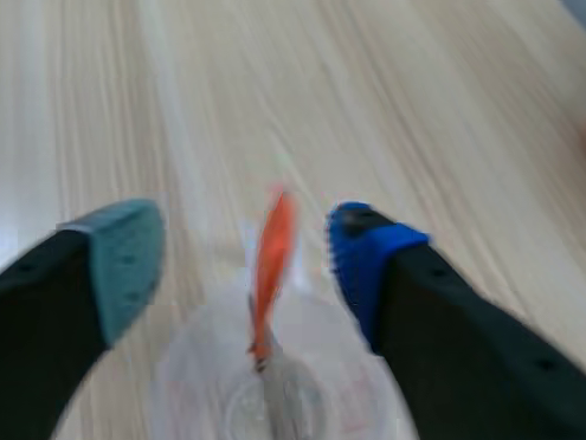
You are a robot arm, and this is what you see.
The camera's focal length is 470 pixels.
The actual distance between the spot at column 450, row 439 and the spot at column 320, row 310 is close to 11.5 cm.
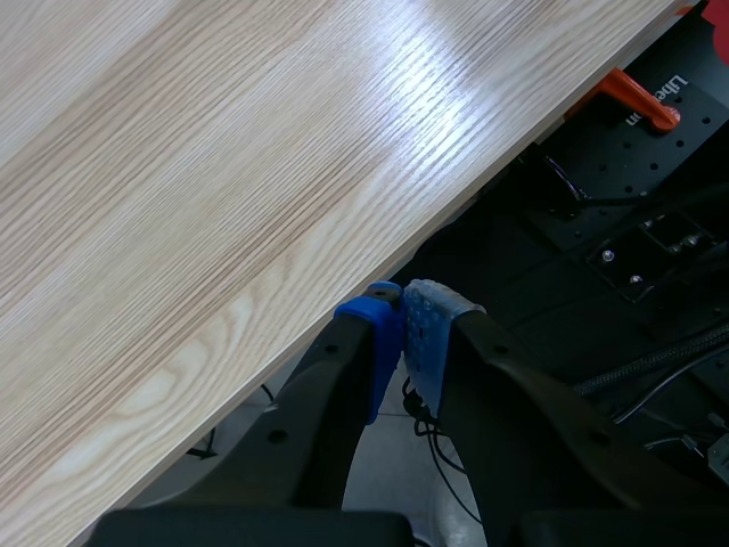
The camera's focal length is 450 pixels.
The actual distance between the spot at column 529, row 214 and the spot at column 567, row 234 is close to 3.8 cm.
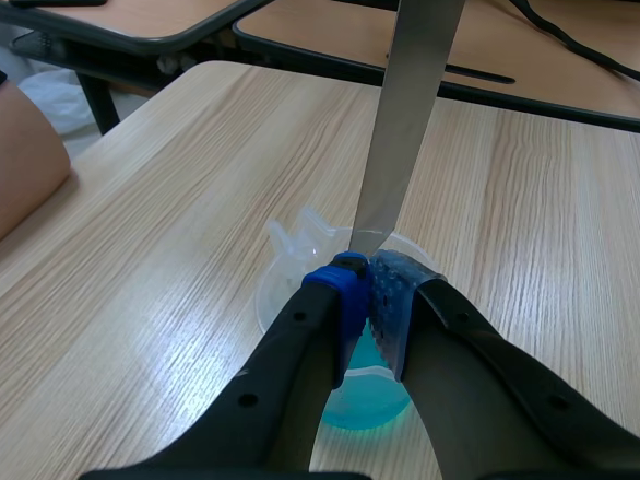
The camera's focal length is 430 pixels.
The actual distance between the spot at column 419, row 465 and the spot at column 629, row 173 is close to 37.0 cm.
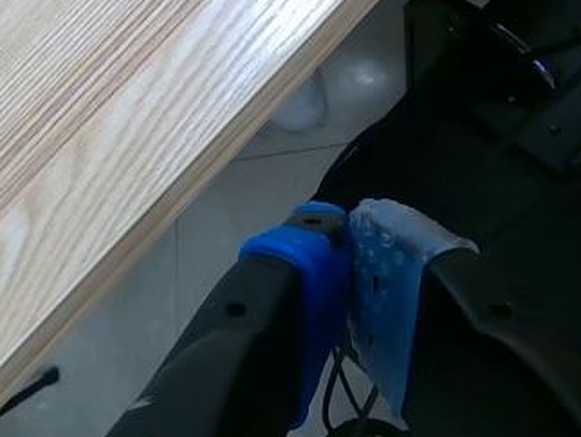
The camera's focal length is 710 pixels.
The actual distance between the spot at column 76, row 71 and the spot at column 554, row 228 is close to 28.0 cm.
